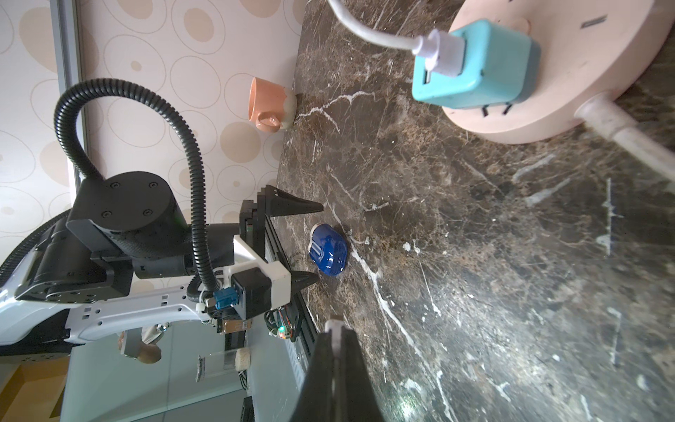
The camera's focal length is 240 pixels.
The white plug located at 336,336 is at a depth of 3.4 inches.
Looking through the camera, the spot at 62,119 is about 6.0 inches away.
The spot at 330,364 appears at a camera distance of 2.9 inches.
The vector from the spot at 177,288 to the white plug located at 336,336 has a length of 17.2 inches.
